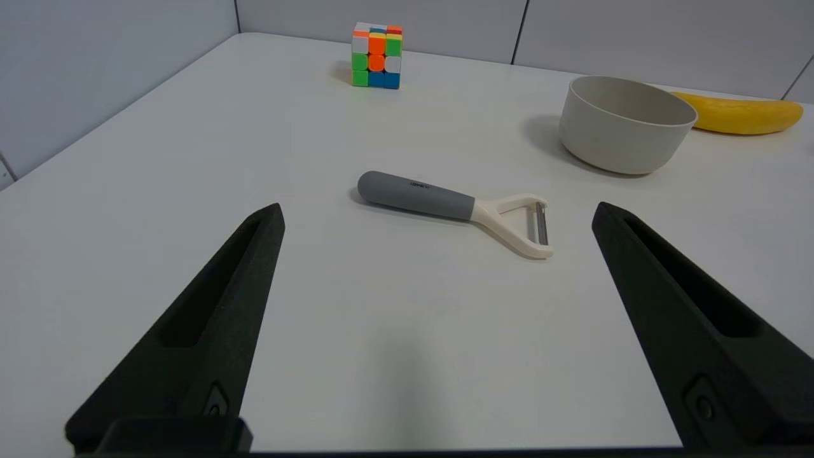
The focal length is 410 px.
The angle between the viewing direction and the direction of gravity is 50°.
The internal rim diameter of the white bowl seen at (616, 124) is 4.1 inches.
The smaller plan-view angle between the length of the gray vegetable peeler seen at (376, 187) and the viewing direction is 85°.
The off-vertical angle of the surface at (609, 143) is 9°.
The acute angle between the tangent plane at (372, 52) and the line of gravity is 2°.
